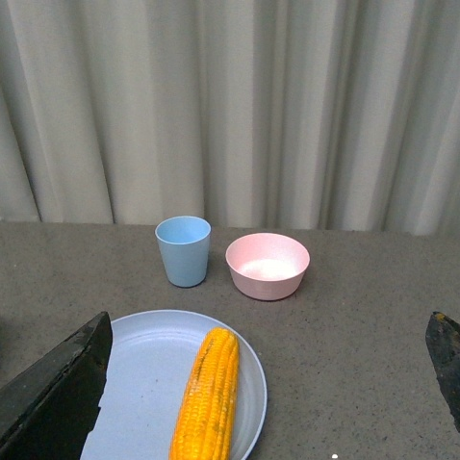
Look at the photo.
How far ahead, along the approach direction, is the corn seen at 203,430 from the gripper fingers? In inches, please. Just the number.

4.6

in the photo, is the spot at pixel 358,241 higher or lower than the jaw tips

higher

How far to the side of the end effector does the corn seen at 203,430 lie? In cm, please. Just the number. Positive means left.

3.1

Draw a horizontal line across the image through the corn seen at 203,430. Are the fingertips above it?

yes

